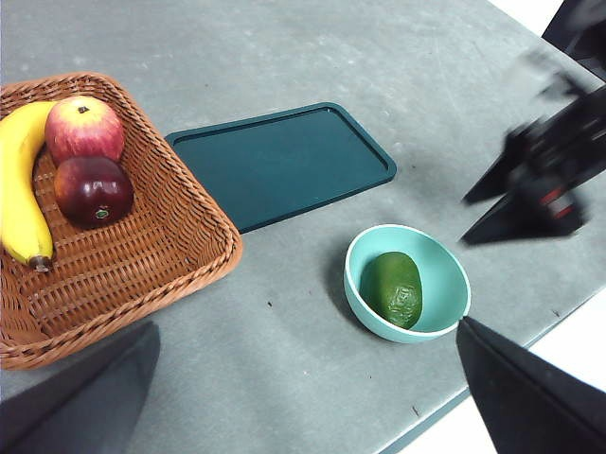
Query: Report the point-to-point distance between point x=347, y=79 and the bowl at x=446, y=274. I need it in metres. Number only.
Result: 0.389
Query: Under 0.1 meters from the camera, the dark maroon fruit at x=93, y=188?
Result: no
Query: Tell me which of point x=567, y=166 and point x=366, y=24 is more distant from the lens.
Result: point x=366, y=24
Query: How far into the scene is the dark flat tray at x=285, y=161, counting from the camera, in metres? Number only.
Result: 0.528
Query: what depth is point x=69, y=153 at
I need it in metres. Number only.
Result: 0.393
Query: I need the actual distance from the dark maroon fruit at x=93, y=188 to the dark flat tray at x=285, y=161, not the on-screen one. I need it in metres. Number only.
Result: 0.228
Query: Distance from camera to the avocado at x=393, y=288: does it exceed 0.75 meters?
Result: no
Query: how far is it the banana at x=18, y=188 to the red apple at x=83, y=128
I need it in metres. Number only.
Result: 0.076
